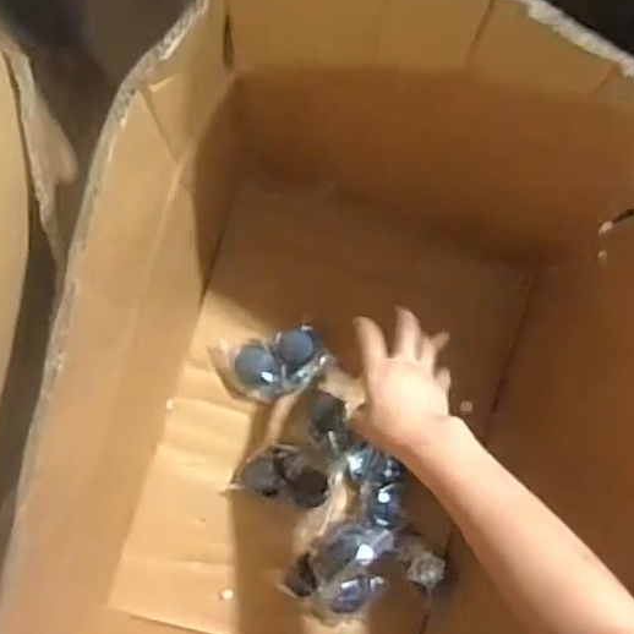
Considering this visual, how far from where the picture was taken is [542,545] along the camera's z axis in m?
0.467

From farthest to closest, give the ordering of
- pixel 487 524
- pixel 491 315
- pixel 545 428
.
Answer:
pixel 491 315 > pixel 545 428 > pixel 487 524

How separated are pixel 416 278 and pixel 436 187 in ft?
0.365

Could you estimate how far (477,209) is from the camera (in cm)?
88.6

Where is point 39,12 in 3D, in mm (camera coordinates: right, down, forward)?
(-281, -310, 883)

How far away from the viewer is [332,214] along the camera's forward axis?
0.936 m

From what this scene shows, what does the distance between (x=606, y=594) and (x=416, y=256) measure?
56.4 centimetres

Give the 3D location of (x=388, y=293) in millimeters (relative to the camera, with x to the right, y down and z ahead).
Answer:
(96, -27, 951)

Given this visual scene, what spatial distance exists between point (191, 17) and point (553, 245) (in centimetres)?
50.1

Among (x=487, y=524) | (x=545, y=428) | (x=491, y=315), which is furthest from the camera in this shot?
(x=491, y=315)

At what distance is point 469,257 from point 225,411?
34.4 centimetres

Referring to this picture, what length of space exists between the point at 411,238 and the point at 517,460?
0.988ft

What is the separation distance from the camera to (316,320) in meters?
0.974

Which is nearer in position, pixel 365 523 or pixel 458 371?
pixel 365 523

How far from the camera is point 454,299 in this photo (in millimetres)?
917

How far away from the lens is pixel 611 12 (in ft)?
2.672

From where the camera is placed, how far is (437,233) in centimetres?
91.5

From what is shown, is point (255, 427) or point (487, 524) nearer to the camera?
point (487, 524)

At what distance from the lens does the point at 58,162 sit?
58.2cm

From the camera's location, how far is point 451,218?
90.4 cm

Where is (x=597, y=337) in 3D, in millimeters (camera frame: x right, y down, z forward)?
(288, 20, 730)

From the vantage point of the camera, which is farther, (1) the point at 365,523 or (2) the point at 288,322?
(2) the point at 288,322

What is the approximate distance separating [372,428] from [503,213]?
373 millimetres
